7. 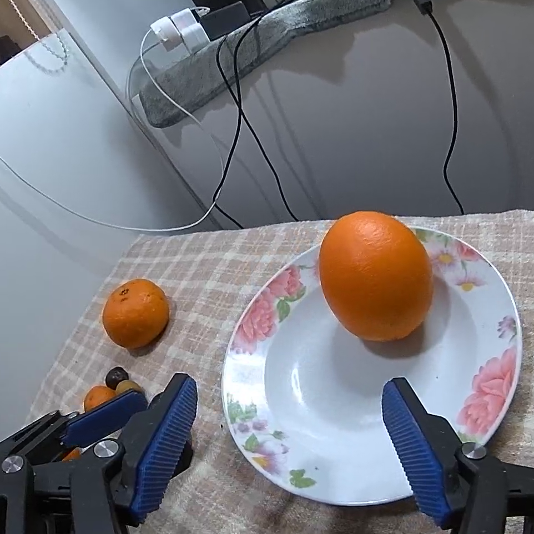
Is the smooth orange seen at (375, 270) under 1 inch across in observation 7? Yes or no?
no
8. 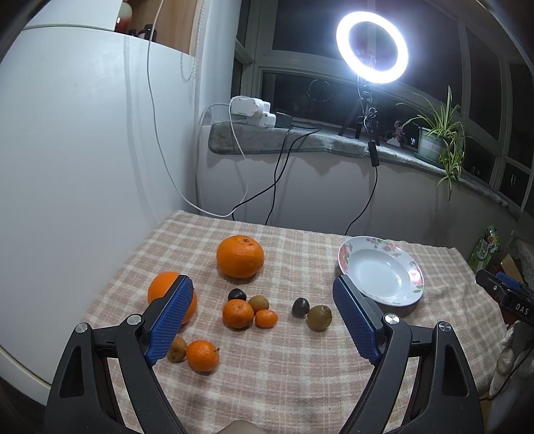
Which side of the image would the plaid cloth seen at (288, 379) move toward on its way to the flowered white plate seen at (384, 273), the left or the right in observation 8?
right
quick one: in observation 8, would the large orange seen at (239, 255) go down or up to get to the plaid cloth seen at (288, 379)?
down
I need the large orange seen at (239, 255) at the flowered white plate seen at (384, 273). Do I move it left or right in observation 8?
right
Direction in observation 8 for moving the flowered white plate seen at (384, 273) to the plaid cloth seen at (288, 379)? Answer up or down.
down
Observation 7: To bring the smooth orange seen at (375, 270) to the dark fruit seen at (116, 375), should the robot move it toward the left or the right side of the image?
left
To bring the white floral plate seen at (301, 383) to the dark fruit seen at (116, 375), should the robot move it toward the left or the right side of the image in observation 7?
left
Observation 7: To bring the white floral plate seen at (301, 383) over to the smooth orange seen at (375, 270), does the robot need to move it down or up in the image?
up
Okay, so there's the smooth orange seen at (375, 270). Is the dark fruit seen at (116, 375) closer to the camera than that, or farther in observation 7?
farther
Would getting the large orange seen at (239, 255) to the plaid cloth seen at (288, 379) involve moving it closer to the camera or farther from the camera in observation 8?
closer
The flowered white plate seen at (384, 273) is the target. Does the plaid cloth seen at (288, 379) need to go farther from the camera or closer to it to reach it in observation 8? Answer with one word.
farther
